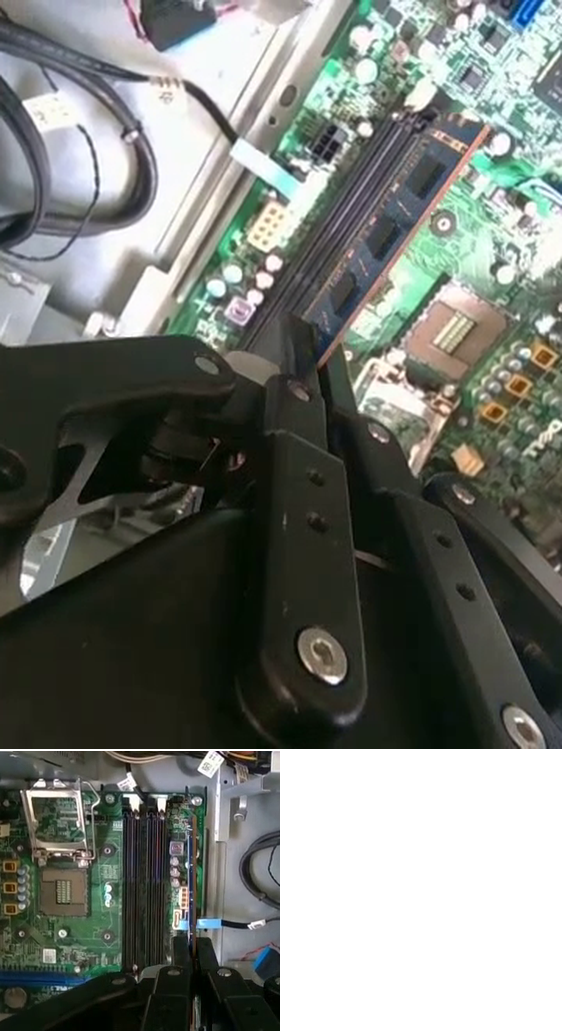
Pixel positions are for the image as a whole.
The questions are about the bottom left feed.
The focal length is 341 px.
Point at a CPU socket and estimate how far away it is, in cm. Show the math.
Position in the image: (63, 890)
Opposite edges: (40, 892), (87, 892)
Span in pixels = 87 - 40 = 47 px
True span ≈ 4.1 cm
Distance = focal length · true span / span in pixels = 341 · 4.1 / 47 = 29.7 cm
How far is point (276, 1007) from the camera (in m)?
0.103
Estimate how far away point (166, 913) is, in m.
0.287
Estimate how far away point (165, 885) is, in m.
0.283
